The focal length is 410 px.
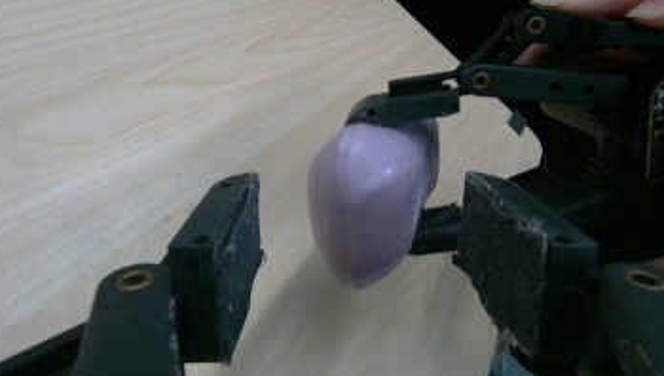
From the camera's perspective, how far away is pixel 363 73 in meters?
0.370

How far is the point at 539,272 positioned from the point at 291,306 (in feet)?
0.506

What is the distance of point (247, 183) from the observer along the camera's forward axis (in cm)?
9.8

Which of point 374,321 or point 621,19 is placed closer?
point 621,19

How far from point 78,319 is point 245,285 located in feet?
0.354

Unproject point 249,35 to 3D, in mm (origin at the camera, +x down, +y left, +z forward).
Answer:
(-117, 63, 310)

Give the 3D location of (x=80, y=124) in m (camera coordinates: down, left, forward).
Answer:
(-0.031, 0.123, 0.199)

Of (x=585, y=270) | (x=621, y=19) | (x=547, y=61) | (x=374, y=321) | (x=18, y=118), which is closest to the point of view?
(x=585, y=270)

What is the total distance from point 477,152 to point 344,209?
12.34 inches

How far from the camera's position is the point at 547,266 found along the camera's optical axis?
7.0cm

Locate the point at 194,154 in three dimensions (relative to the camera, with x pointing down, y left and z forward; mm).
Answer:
(-18, 76, 225)

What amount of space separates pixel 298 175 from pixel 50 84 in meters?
0.140

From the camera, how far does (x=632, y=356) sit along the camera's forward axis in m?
0.053

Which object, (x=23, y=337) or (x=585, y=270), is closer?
(x=585, y=270)

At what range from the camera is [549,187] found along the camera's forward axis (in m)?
0.170

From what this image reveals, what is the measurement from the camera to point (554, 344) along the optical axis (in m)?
0.073

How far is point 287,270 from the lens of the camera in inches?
8.56

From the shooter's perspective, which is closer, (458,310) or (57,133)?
(57,133)

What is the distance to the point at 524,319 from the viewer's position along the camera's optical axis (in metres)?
0.077

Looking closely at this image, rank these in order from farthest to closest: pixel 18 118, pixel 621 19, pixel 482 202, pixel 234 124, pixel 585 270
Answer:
pixel 234 124
pixel 18 118
pixel 621 19
pixel 482 202
pixel 585 270

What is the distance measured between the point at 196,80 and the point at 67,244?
12.8 centimetres

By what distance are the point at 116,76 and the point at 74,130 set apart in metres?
0.045

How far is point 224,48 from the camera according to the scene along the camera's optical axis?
0.287 m
